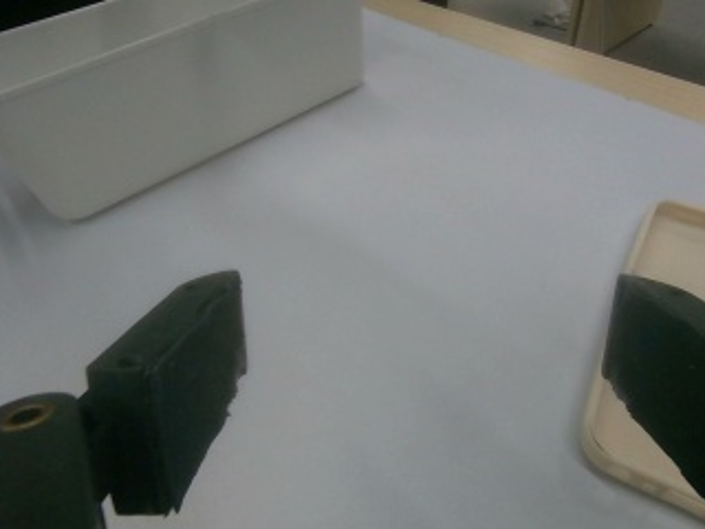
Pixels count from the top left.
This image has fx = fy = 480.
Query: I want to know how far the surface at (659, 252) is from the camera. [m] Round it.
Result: approx. 0.25 m
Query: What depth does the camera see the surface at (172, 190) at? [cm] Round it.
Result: approx. 34 cm
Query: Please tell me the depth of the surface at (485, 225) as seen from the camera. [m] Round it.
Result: approx. 0.28 m
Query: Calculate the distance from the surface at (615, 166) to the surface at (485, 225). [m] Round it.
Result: approx. 0.10 m
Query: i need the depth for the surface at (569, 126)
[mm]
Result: approx. 337 mm
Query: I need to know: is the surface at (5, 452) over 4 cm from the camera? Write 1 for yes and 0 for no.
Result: 1
